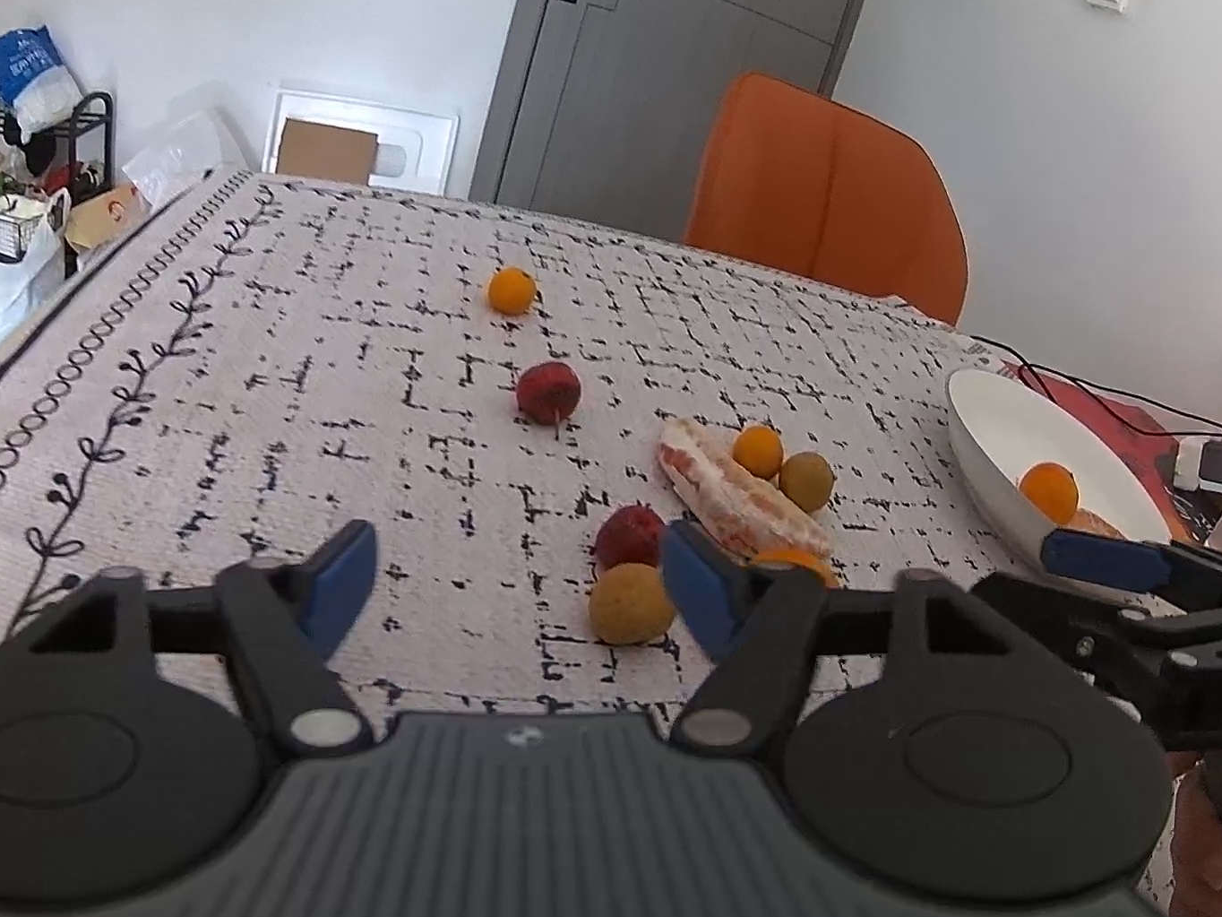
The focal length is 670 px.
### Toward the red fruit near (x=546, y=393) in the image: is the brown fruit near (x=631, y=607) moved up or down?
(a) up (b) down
(a)

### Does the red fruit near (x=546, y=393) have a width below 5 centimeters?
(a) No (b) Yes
(b)

